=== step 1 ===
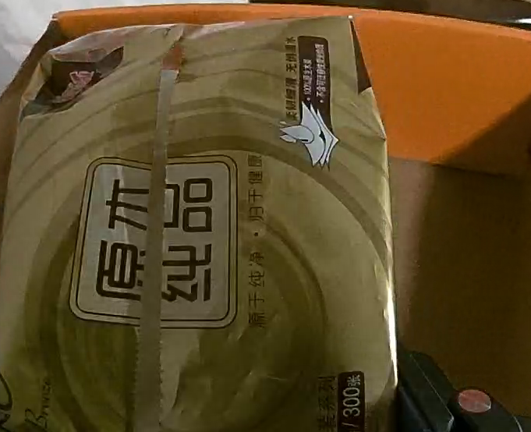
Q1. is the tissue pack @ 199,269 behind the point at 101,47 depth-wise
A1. no

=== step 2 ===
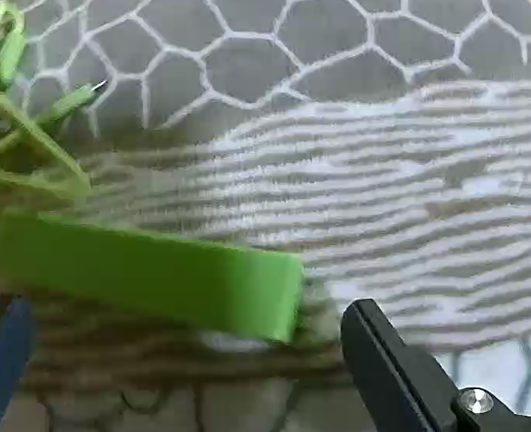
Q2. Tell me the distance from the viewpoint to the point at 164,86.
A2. 17.7 centimetres

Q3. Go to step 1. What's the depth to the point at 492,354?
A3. 19.7 centimetres

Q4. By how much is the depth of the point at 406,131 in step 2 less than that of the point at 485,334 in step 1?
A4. 4.4 centimetres

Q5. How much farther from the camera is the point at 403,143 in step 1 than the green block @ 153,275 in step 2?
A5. 10.2 centimetres

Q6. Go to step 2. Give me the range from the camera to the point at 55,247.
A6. 14.1 centimetres

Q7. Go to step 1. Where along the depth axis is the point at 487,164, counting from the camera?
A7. 22.4 centimetres

